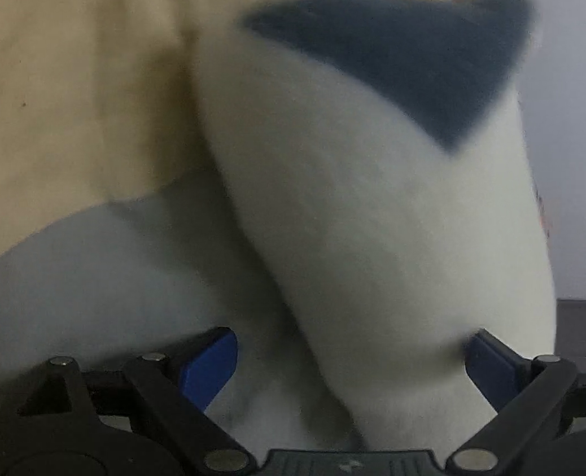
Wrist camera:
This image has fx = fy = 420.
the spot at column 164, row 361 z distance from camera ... 103 mm
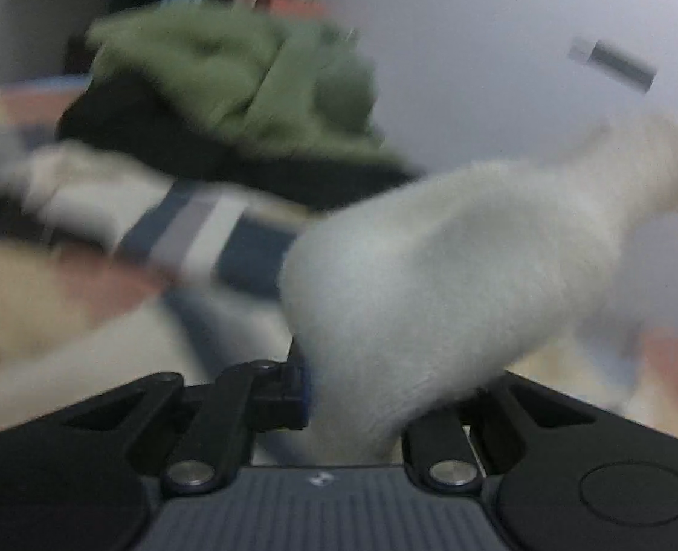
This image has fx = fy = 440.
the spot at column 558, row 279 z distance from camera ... 77 mm
